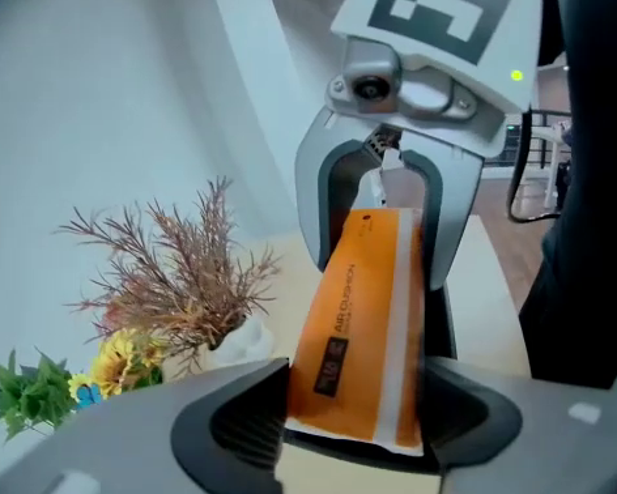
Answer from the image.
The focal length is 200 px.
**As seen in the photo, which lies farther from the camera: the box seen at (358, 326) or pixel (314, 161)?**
Pixel (314, 161)

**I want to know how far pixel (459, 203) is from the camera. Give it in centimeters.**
Roughly 8.8 cm

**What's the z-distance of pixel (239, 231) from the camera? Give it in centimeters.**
Roughly 106.0 cm

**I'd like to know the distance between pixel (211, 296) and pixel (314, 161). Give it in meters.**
Roughly 0.192 m

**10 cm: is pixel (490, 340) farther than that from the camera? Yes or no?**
Yes

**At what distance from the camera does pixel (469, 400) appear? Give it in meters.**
Roughly 0.034 m

